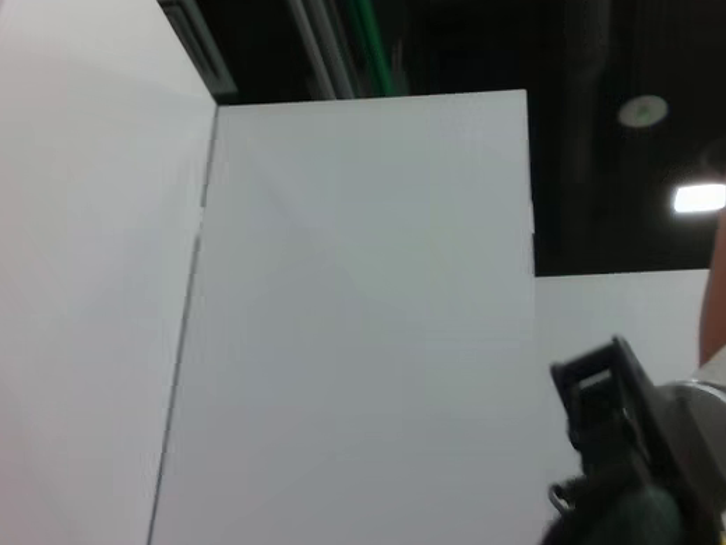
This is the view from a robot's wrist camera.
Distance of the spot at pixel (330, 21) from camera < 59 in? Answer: no
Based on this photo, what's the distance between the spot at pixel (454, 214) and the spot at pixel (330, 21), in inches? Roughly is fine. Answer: ~69 in
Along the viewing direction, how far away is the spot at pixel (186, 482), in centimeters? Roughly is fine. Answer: ~88 cm
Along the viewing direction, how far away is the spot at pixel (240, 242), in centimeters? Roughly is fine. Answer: ~99 cm
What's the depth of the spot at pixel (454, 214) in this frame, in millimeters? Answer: ~982 mm
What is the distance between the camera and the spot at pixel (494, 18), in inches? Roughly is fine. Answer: ~117 in
